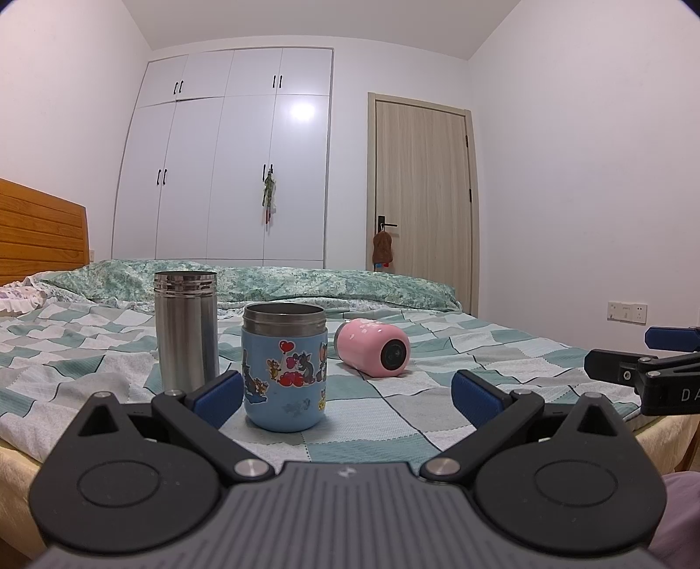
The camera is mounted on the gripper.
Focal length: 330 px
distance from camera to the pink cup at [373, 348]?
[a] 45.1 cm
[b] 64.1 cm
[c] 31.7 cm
[a]
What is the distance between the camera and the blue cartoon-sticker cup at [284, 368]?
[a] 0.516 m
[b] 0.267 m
[b]
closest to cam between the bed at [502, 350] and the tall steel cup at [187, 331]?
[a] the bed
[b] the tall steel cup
[b]
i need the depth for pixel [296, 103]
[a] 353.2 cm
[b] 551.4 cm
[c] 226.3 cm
[c]
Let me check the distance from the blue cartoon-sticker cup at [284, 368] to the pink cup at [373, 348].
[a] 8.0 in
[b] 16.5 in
[a]
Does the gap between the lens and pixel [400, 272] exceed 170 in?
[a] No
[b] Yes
[a]
